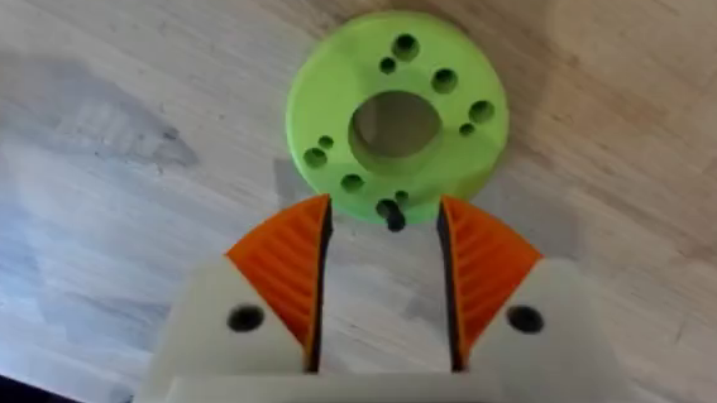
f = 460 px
Is it the case that point (651,402) is closer to the camera than the green disc @ (397,118)?
=> no
Does the small dark screw @ (393,214) or point (257,326) sit farther from the camera?
=> the small dark screw @ (393,214)
Going by depth from the camera, is point (481,28) the nearer one relative to point (435,336)?
=> yes
does point (13,0) exceed 10 cm in distance from the camera
=> yes
Can you tell how far point (119,161) is from the camera? Roughly is fine.
=> 23 cm
Estimate how far the small dark screw @ (393,214) lies from the green disc @ (397,118) in the physical scene. Roughly is fine.
=> 4 cm
How far would I have to move to get from point (13,0) to point (651,402) in a straight line? Roughly is fine.
=> 40 cm
What is the distance between the camera and point (262,134)? Roughly is fine.
=> 21 cm
